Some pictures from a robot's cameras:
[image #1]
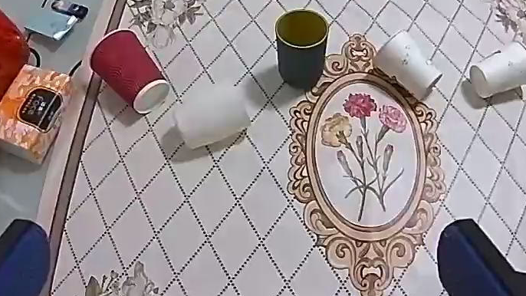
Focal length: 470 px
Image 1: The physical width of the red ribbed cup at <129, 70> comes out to 7.6 cm.
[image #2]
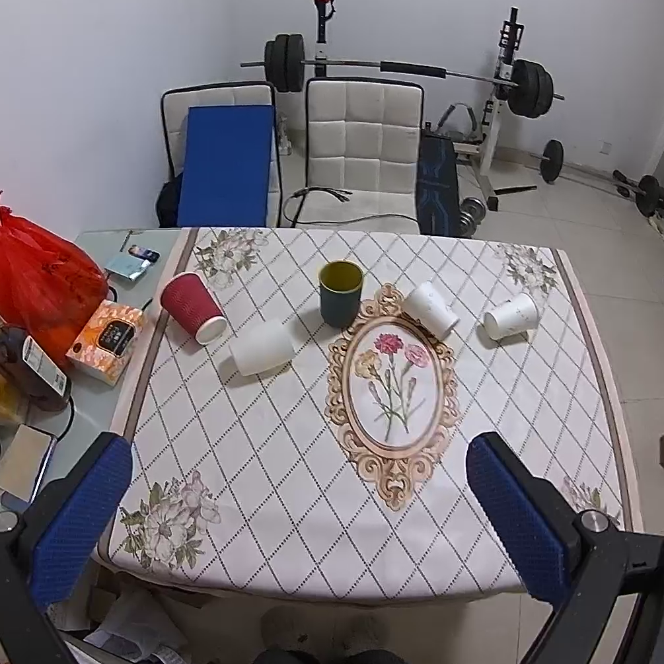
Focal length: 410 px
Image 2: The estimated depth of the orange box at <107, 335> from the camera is 63.9 cm.
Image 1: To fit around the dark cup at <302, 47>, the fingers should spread 6.6 cm.
